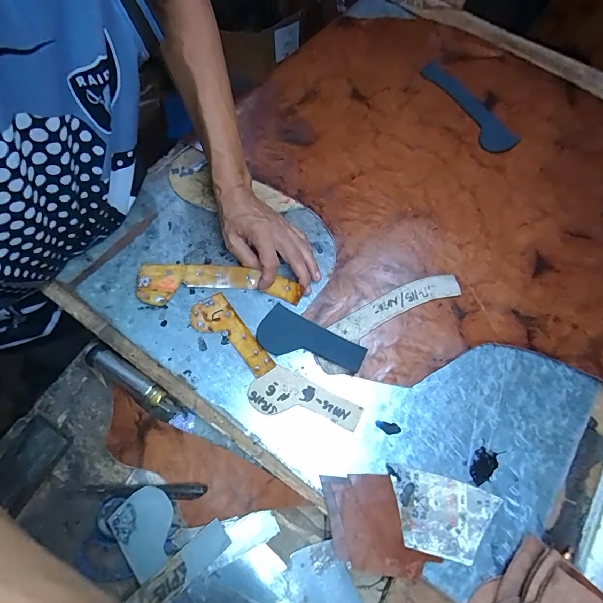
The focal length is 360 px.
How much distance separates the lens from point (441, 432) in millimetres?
405

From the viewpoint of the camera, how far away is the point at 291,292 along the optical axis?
0.448 metres

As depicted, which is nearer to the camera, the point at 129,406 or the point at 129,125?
the point at 129,125

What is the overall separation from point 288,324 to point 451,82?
51.8 centimetres

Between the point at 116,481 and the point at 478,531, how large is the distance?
385mm

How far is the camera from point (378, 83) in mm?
602

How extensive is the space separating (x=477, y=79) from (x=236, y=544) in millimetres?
788

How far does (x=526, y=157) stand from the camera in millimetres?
554

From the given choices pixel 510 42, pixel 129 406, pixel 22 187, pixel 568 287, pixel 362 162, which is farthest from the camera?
pixel 510 42

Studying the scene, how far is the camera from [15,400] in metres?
1.267

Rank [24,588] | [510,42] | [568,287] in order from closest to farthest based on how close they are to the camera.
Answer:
1. [24,588]
2. [568,287]
3. [510,42]

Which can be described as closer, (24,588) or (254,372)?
(24,588)

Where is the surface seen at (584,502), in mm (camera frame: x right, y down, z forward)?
(306, 218, 386)

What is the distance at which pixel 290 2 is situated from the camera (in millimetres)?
1531

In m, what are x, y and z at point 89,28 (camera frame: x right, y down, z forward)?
(-0.153, -0.198, 0.258)

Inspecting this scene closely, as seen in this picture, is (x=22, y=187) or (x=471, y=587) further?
(x=471, y=587)

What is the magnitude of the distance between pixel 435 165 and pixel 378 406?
14.67 inches

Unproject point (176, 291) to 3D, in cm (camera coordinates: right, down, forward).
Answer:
(-15.4, -1.2, 44.0)

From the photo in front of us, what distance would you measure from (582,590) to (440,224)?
40.9 centimetres

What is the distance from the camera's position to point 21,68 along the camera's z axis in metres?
0.230

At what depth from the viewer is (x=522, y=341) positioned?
443 mm

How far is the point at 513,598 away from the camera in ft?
1.086

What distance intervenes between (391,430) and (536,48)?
28.83 inches
